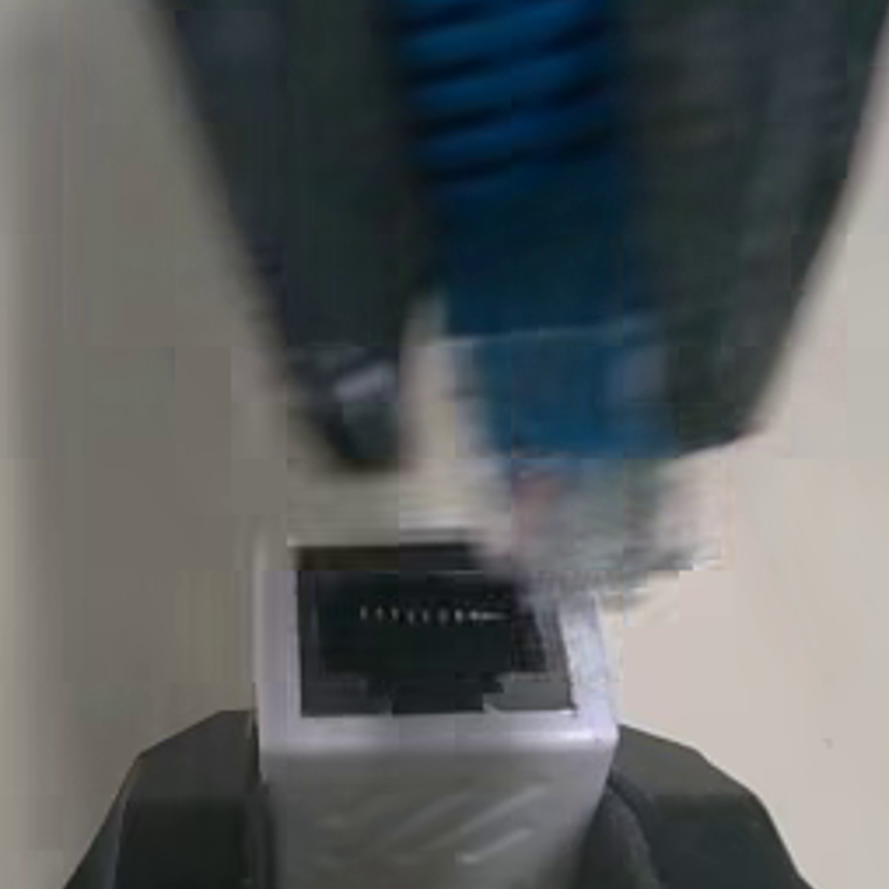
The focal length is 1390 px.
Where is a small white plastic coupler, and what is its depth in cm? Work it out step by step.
Position in the image: (435, 778)
Edges: (264, 778), (603, 778)
Size in the image = 603 - 264 = 339 px
Physical size: about 2.0 cm
Depth = focal length * physical size / size in the image = 1390 * 2.0 / 339 = 8.2 cm
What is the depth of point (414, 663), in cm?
8.1
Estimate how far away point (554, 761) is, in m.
0.079
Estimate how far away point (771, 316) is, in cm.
6.1
